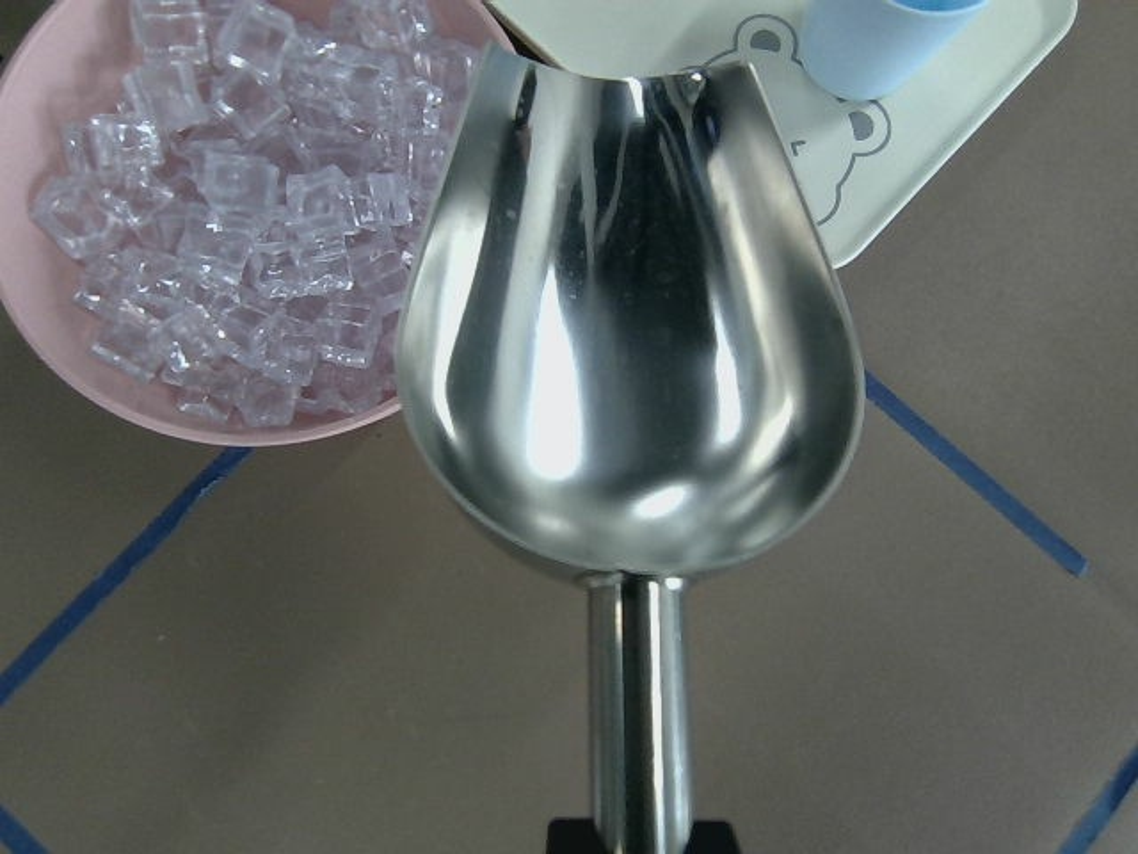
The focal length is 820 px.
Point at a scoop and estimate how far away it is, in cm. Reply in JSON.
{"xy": [630, 363], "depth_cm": 18.4}
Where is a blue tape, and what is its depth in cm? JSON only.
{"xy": [226, 461], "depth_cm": 37.2}
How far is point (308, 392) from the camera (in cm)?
32.9
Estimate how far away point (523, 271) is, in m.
0.188
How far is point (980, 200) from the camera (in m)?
0.402
